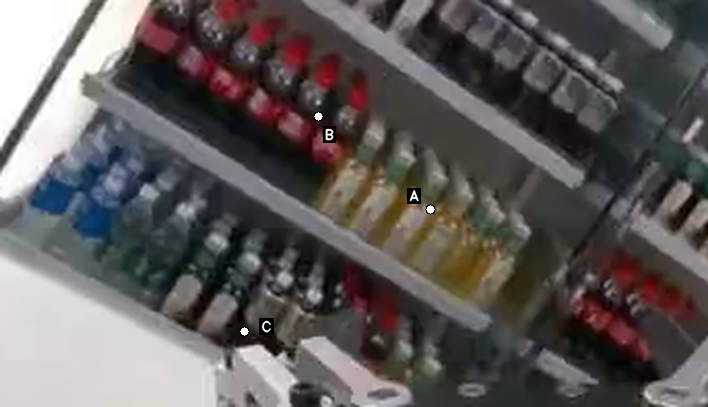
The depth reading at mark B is 4.3 ft.
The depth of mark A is 4.5 ft.
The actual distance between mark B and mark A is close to 0.9 ft.
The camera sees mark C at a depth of 4.6 ft.
